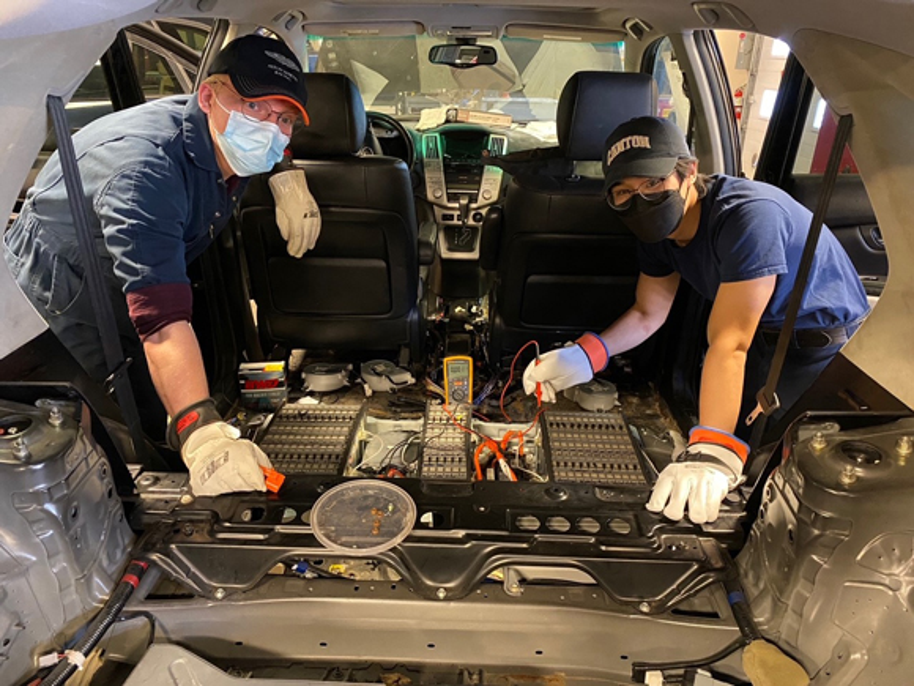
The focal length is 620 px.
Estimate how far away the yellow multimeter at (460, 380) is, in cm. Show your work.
Edge pixels: (455, 355), (455, 405)
Actual size ≈ 21.1 cm
Size in pixels = 405 - 355 = 50 px
Distance = focal length × actual size / size in pixels = 620 × 21.1 / 50 = 261.6 cm
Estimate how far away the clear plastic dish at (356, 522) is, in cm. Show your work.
Edge pixels: (309, 517), (416, 517)
Actual size ≈ 24.8 cm
Size in pixels = 416 - 309 = 107 px
Distance = focal length × actual size / size in pixels = 620 × 24.8 / 107 = 143.7 cm
